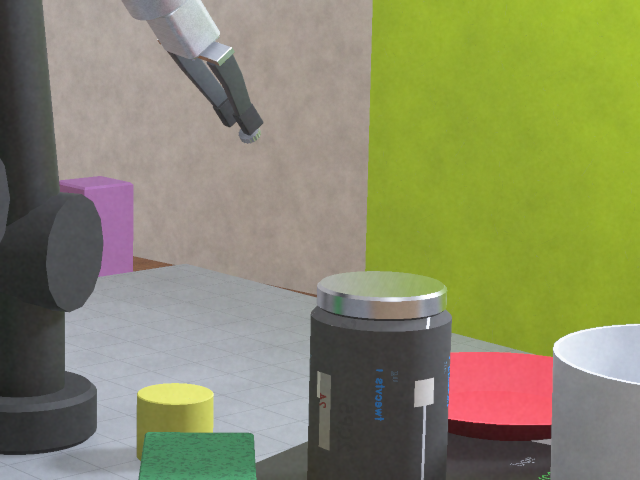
* **depth of the jar at x=379, y=378 (cm):** 111
* **the spot at pixel x=297, y=146 depth (cm):** 482
* **3D dist the spot at pixel x=297, y=146 to the jar at x=379, y=378 (cm):** 373
* **depth at the spot at pixel x=345, y=476 (cm):** 113
* **range to the spot at pixel x=129, y=418 (cm):** 132
* **measured depth of the spot at pixel x=48, y=282 (cm):** 120
